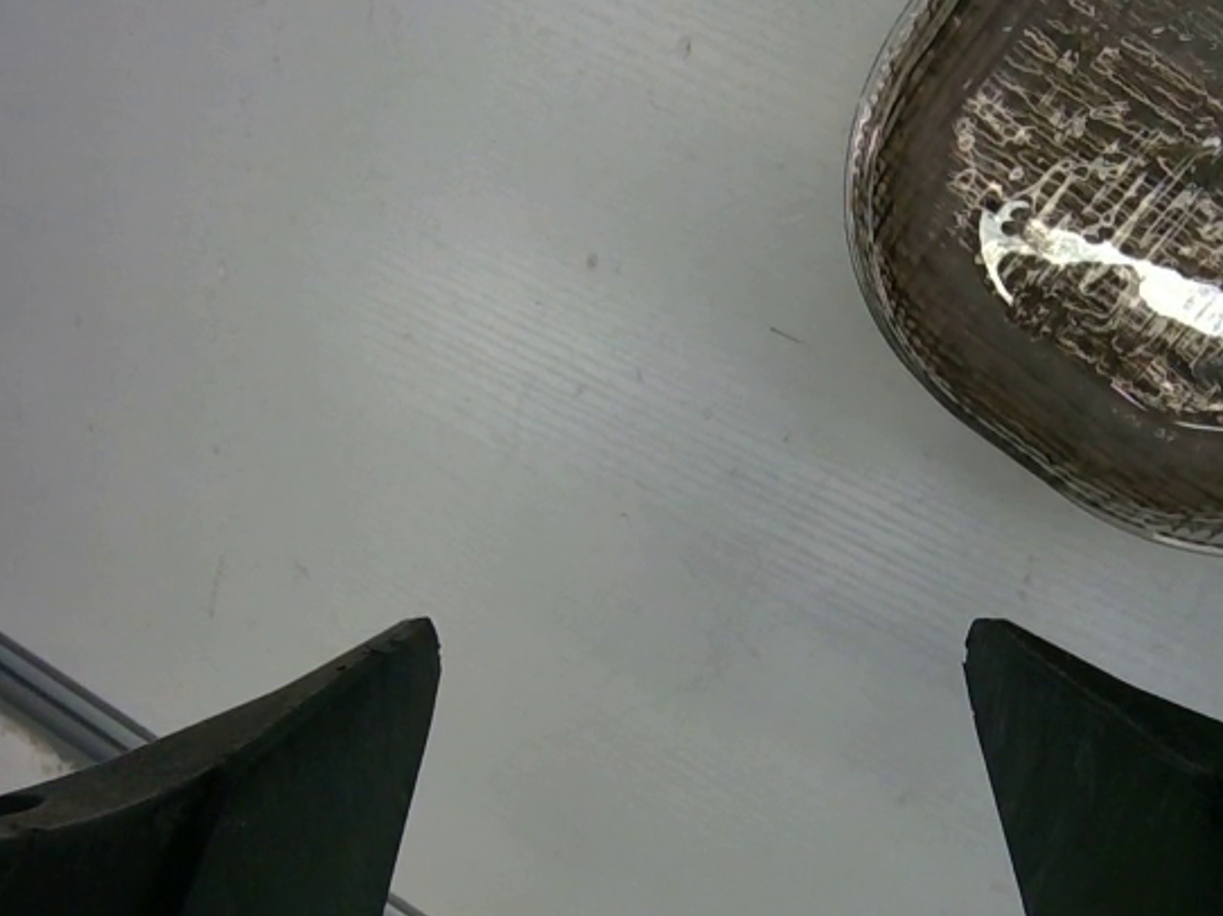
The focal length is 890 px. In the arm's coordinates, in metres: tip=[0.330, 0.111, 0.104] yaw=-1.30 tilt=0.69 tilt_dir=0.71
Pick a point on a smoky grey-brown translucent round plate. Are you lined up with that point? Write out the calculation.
Smoky grey-brown translucent round plate: pixel (1136, 172)
Where the gripper would land if lowered vertically: (833, 499)
Gap right in the picture ~ 0.070 m
Gap up in the picture ~ 0.084 m
Picture right, in the arm's axes = (cos(yaw), sin(yaw)) = (cos(-1.30), sin(-1.30)) = (0.267, -0.964)
Picture up, in the arm's axes = (-sin(yaw), cos(yaw)) = (0.964, 0.267)
Move = gap right * picture right + gap up * picture up = 0.070 * (0.267, -0.964) + 0.084 * (0.964, 0.267) = (0.100, -0.045) m
Goal = tip + move = (0.330, 0.111) + (0.100, -0.045) = (0.430, 0.066) m
Length of the move = sqrt(0.100**2 + (-0.045)**2) = 0.110 m
Lined up (within 0.02 m)? 0.110 >= 0.02, so no
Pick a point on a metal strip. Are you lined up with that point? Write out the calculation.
Metal strip: pixel (53, 702)
Where the gripper would land if lowered vertically: (833, 499)
Gap right in the picture ~ -0.353 m
Gap up in the picture ~ -0.117 m
Picture right, in the arm's axes = (cos(yaw), sin(yaw)) = (cos(-1.30), sin(-1.30)) = (0.267, -0.964)
Picture up, in the arm's axes = (-sin(yaw), cos(yaw)) = (0.964, 0.267)
Move = gap right * picture right + gap up * picture up = -0.353 * (0.267, -0.964) + (-0.117) * (0.964, 0.267) = (-0.207, 0.309) m
Goal = tip + move = (0.330, 0.111) + (-0.207, 0.309) = (0.123, 0.420) m
Length of the move = sqrt((-0.207)**2 + 0.309**2) = 0.372 m
Lined up (within 0.02 m)? 0.372 >= 0.02, so no
